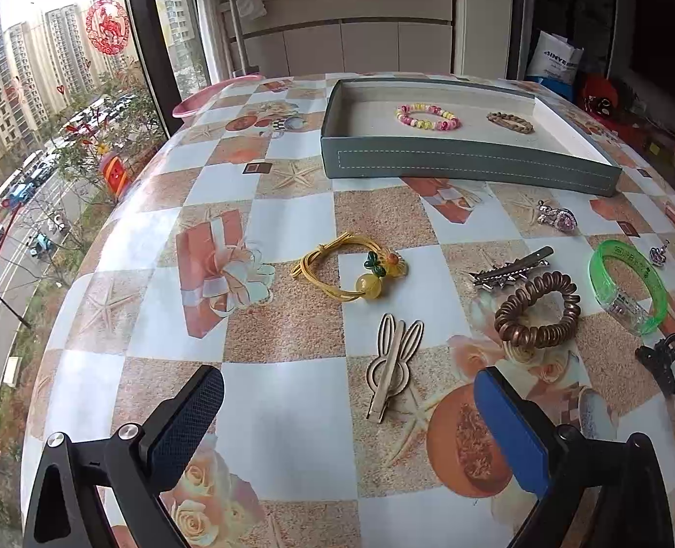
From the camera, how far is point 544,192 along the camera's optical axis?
0.209 metres

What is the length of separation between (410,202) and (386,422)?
15.0 cm

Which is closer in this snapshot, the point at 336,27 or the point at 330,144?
the point at 330,144

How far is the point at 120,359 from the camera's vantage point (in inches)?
5.33

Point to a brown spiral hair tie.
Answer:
[537,310]

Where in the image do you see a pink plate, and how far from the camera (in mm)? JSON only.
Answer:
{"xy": [206, 94], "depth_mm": 1059}

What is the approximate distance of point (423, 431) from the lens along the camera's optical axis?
0.365 feet

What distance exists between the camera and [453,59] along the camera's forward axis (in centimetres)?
122.0

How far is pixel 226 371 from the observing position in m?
0.136

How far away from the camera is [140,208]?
22.7 cm

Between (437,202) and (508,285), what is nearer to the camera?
(508,285)

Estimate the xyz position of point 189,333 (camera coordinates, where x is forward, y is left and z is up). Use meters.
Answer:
(0.149, 0.081, -0.032)

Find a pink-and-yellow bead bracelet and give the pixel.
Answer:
(426,116)

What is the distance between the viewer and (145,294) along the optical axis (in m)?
0.166

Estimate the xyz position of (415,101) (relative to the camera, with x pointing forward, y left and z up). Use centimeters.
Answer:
(35.2, -10.3, 23.5)

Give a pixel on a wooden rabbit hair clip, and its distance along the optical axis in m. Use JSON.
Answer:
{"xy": [392, 366], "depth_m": 0.130}

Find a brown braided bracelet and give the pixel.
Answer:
(509, 122)

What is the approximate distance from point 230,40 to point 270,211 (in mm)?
1555

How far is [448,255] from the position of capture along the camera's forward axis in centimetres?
17.3

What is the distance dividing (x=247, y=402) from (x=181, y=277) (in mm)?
95

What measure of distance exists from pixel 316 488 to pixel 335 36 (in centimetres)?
166.1

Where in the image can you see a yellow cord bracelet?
[352, 267]

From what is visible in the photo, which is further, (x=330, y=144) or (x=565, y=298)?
(x=330, y=144)
